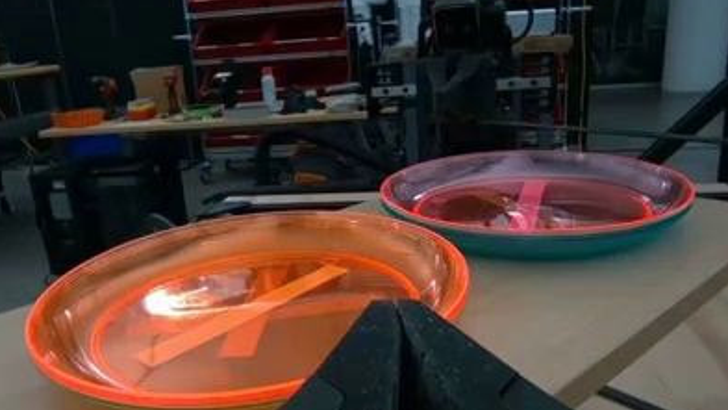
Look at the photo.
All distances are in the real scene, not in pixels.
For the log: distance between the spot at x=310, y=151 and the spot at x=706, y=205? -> 2751 millimetres
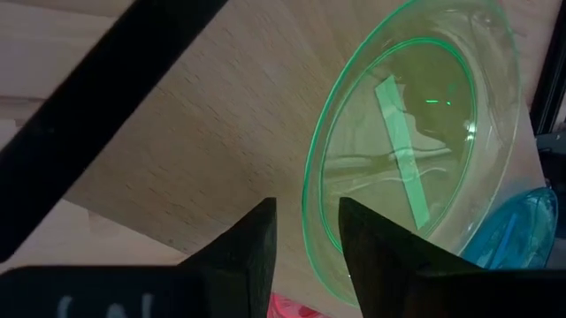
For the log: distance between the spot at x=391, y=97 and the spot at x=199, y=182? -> 97 millimetres
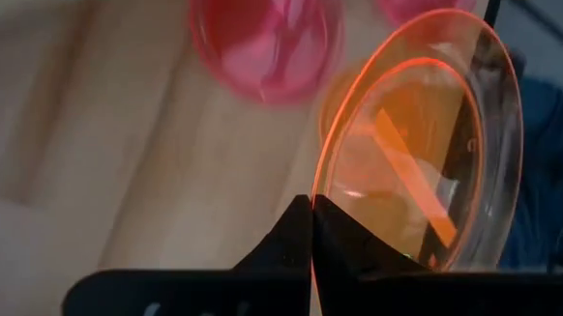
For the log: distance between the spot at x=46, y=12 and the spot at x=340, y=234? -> 298 millimetres
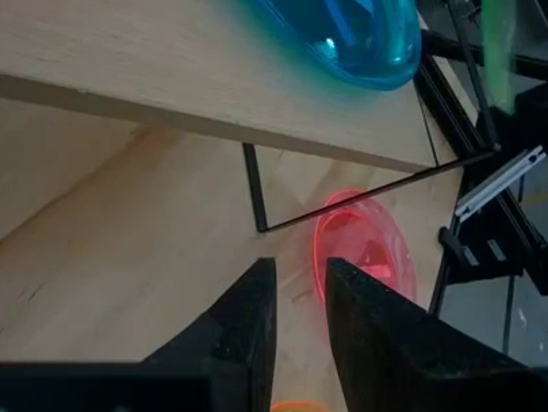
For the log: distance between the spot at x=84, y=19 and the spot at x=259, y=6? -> 78 millimetres
